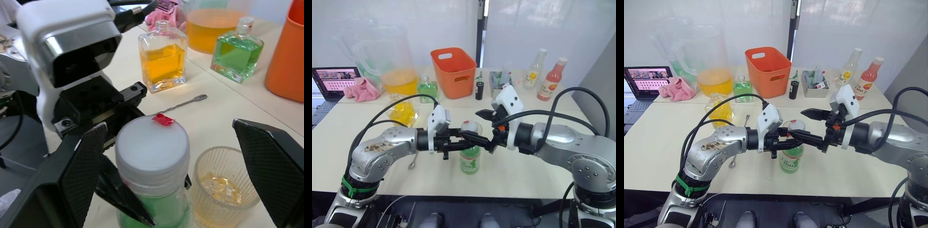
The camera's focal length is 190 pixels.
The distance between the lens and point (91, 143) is 8 centimeters.
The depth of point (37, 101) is 14 centimeters.
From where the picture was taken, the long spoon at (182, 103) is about 40 centimeters away.
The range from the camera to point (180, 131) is 10 centimeters.
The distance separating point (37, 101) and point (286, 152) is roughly 15 centimeters.
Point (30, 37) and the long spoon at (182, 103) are 34 centimeters apart.
